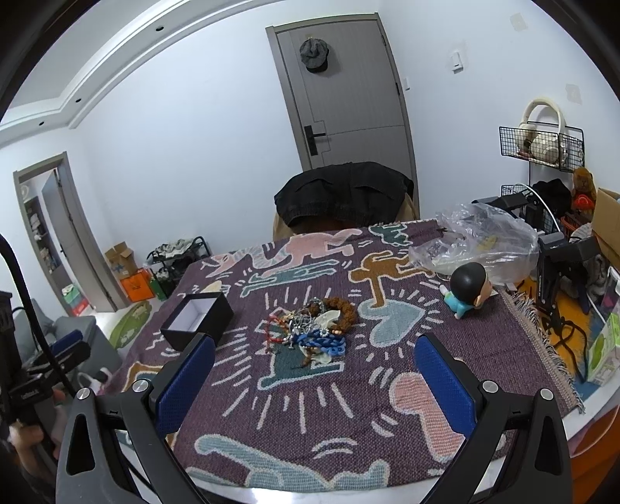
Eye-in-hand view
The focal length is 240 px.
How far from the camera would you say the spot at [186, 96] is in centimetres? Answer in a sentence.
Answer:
Seen from the camera, the spot at [186, 96] lies at a depth of 136 centimeters.
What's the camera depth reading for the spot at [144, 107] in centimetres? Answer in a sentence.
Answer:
The range from the camera to the spot at [144, 107] is 135 centimeters.
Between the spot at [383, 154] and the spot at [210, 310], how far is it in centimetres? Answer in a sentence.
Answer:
The spot at [383, 154] lies at a distance from the spot at [210, 310] of about 171 centimeters.
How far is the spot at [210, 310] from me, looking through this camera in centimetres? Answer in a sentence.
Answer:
Seen from the camera, the spot at [210, 310] lies at a depth of 40 centimeters.
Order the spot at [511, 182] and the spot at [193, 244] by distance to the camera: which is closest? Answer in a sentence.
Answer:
The spot at [511, 182] and the spot at [193, 244] differ in depth, and the closer of them is the spot at [511, 182].
